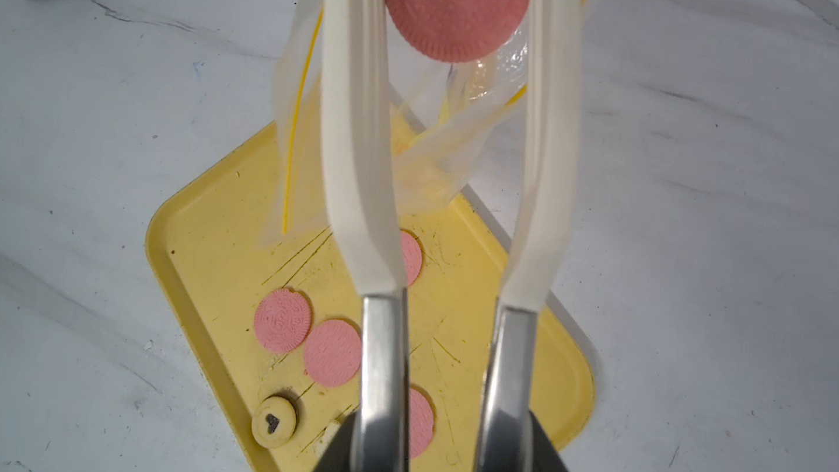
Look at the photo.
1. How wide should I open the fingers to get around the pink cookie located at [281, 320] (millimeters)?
42 millimeters
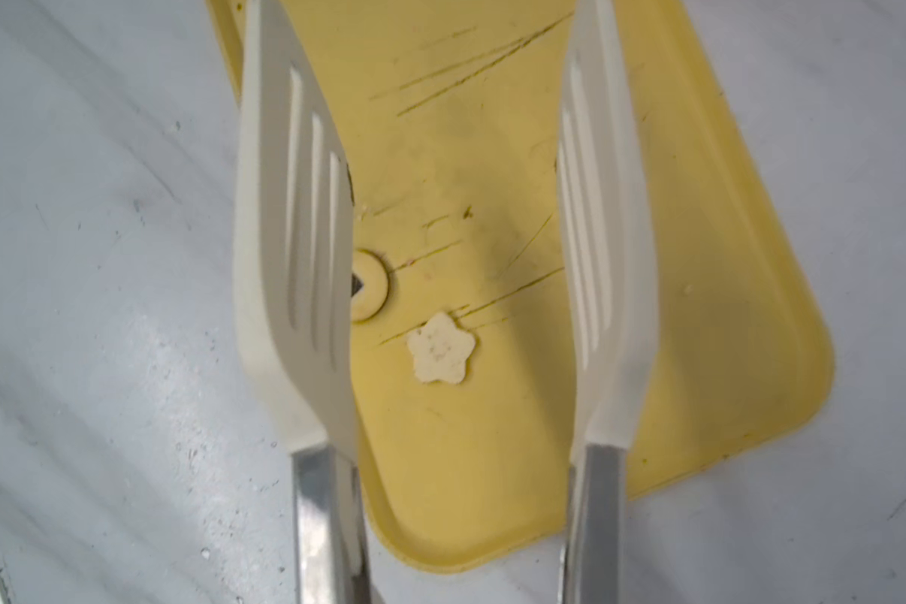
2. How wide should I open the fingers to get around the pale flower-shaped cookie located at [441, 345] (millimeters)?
30 millimeters
